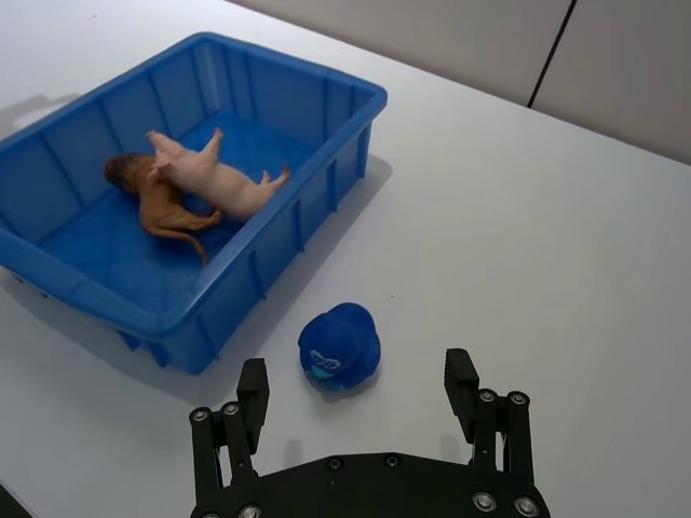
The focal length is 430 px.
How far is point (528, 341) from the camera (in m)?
0.270
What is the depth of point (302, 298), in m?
0.281
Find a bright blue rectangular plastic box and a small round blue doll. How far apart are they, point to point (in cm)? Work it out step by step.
Bright blue rectangular plastic box: at (355, 101), depth ≈ 32.4 cm
Small round blue doll: at (339, 346), depth ≈ 22.1 cm
Gap across the image ≈ 16.6 cm
Depth gap = 32.4 - 22.1 = 10.3 cm
Total distance = √(gap across the image² + depth gap²) = √(16.6² + 10.3²) = 19.5 cm
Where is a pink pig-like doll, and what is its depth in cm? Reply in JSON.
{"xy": [215, 178], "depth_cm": 27.9}
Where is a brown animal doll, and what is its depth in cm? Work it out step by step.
Pixel: (158, 199)
Edges: (143, 227), (177, 188)
Apparent size = √((177 - 143)² + (227 - 188)²) = 52 px
Physical size ≈ 3.5 cm
Distance from the camera = focal length × physical size / apparent size = 430 × 3.5 / 52 = 28.9 cm
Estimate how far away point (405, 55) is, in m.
0.482
